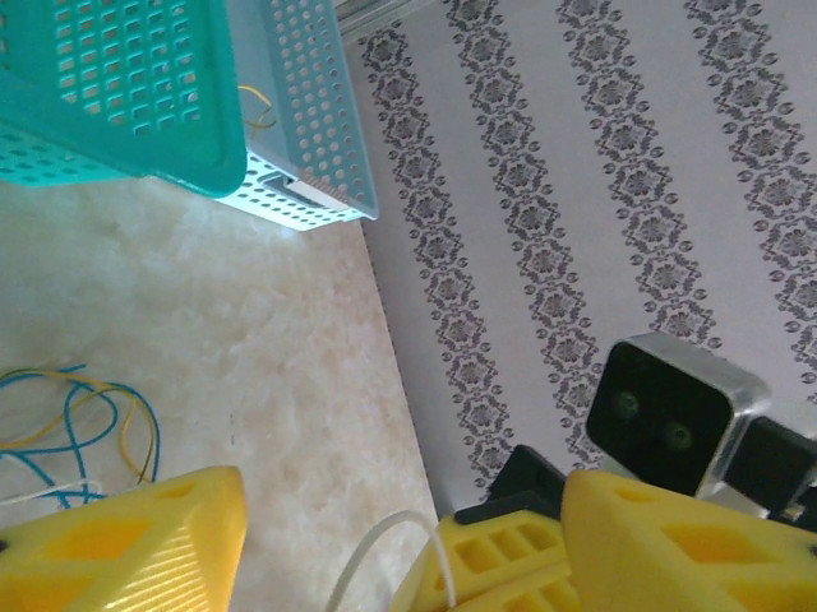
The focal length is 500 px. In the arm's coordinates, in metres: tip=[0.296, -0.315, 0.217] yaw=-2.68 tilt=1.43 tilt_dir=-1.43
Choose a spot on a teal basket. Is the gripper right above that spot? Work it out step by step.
Teal basket: pixel (120, 88)
Spot straight below the gripper: left of the picture
Offset right in the picture: about -0.048 m, ignoring height (the point only appears right of the landing spot because of the viewpoint)
Offset up in the picture: about 0.219 m
Picture right, in the arm's axes = (cos(yaw), sin(yaw)) = (cos(-2.68), sin(-2.68)) = (-0.895, -0.445)
Picture up, in the arm's axes = (-sin(yaw), cos(yaw)) = (0.445, -0.895)
Move = offset right * picture right + offset up * picture up = -0.048 * (-0.895, -0.445) + 0.219 * (0.445, -0.895) = (0.140, -0.175) m
Goal = tip + move = (0.296, -0.315) + (0.140, -0.175) = (0.436, -0.490) m
Length of the move = sqrt(0.140^2 + (-0.175)^2) = 0.224 m
Lined up (within 0.02 m)? 0.224 >= 0.02, so no
